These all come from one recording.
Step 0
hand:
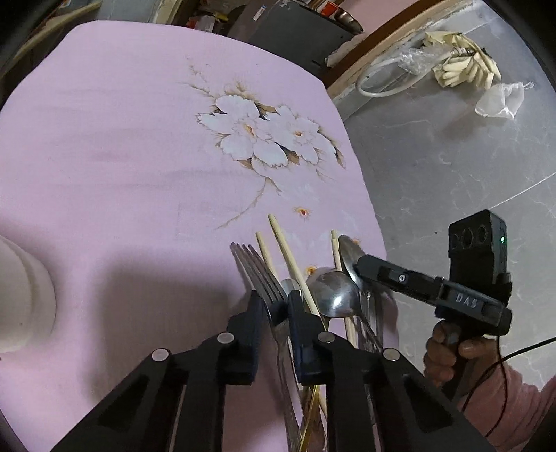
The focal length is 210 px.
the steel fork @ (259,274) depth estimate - 13.4 cm.
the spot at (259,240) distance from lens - 14.8 cm.
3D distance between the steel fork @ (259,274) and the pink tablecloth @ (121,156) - 12.5 cm.
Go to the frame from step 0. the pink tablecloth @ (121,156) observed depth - 11.0 cm.
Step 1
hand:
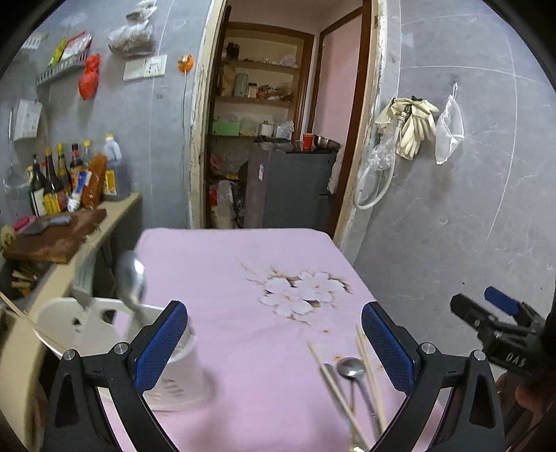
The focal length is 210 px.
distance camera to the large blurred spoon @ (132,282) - 16.6 cm.
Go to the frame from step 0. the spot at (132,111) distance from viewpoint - 12.1 cm.
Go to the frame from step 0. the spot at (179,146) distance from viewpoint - 13.7 cm.
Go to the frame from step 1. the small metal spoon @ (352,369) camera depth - 25.2 cm.
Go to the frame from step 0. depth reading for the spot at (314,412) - 12.1 cm.
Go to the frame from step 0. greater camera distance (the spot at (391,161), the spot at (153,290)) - The spot at (391,161).
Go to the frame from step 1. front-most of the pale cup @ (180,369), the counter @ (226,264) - The pale cup.
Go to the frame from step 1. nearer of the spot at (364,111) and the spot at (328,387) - The spot at (328,387).
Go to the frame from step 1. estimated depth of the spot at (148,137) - 62.3 cm.
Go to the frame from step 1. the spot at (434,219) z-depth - 62.4 cm.
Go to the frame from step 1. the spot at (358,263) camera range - 112.2 cm.
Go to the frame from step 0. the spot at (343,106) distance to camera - 73.9 cm.
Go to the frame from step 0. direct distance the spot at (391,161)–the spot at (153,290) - 78.8 cm.
